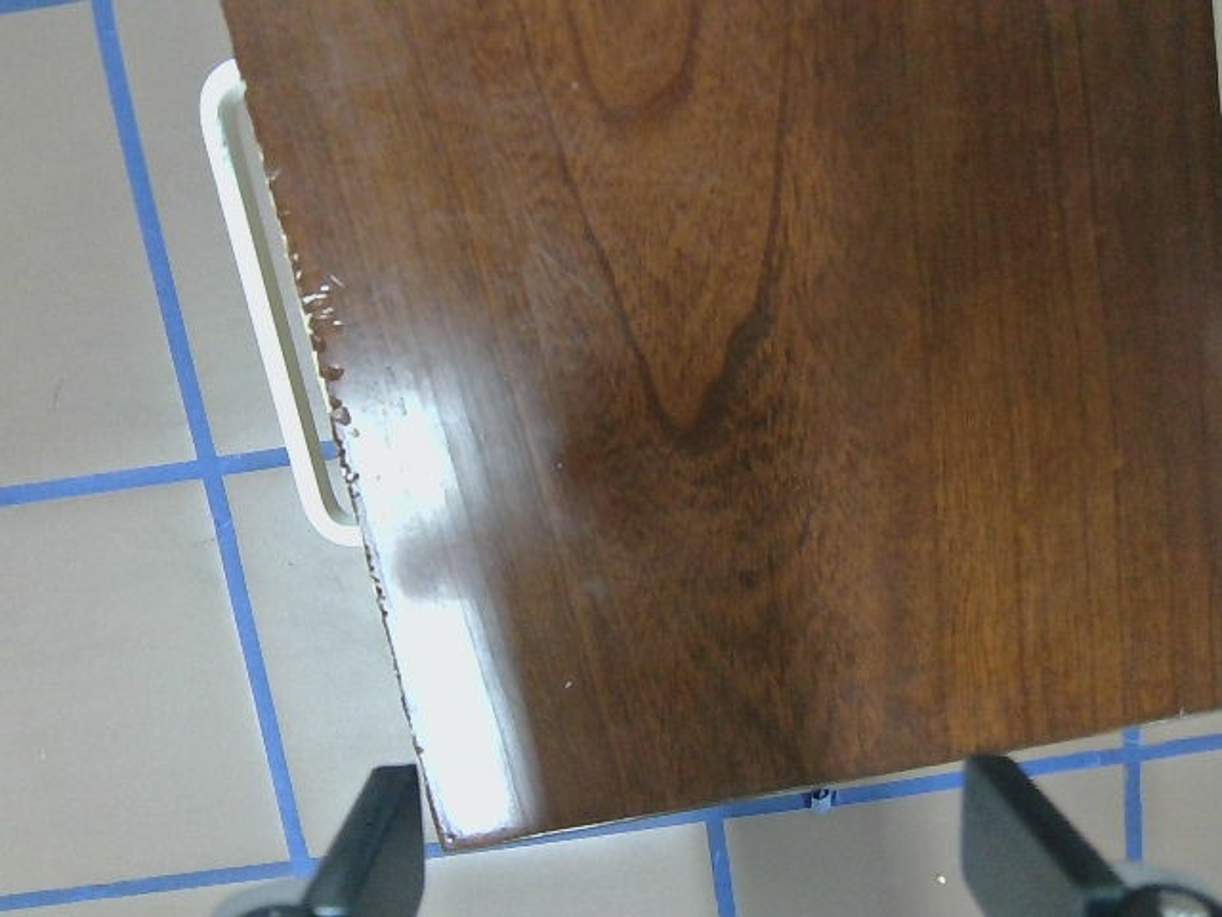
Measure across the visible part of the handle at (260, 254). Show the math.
True size ≈ 16.1 cm
Opposite edges: (212, 70), (336, 543)
Apparent size = √((336 - 212)² + (543 - 70)²) = 489 px
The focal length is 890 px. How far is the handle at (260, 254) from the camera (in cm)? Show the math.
Distance from the camera = focal length × true size / apparent size = 890 × 16.1 / 489 = 29.3 cm
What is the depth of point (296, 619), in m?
0.495
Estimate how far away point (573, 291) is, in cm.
24.1
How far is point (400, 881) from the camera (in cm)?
12.4
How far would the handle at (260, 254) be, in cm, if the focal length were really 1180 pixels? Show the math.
Distance from the camera = focal length × true size / apparent size = 1180 × 16.1 / 489 = 38.9 cm
